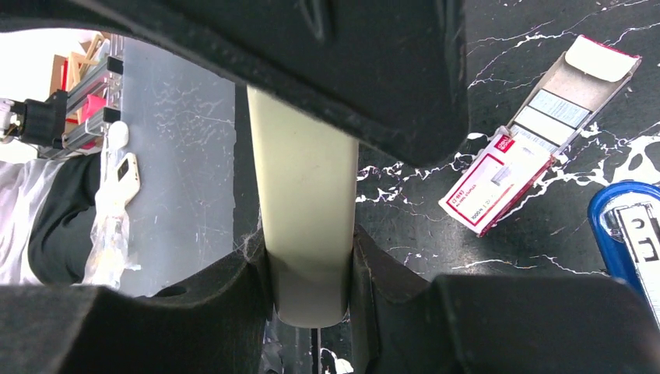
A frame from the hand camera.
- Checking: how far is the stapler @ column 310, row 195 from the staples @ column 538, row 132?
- approx. 18.8 cm
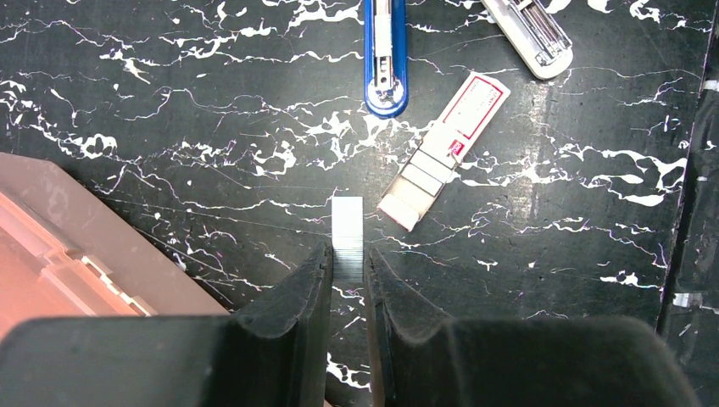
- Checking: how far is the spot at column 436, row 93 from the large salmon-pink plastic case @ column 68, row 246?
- approx. 30.2 cm
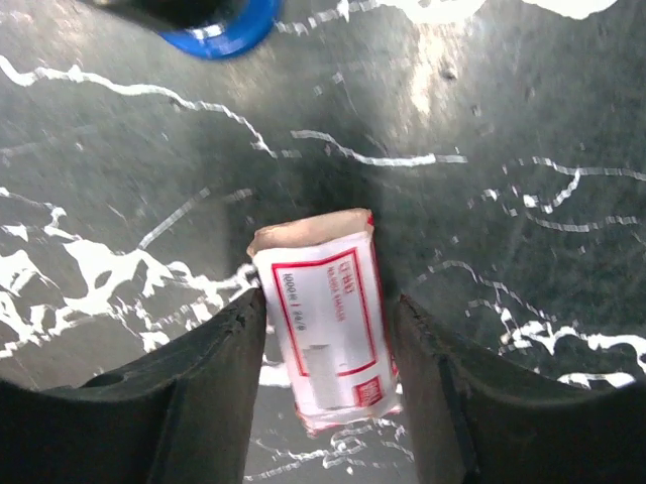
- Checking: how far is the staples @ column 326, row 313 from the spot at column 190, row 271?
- approx. 5.1 cm
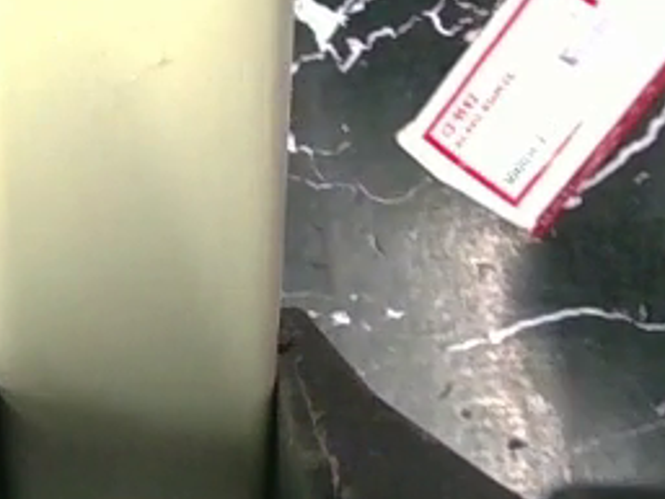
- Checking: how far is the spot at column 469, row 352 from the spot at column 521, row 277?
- approx. 2.1 cm
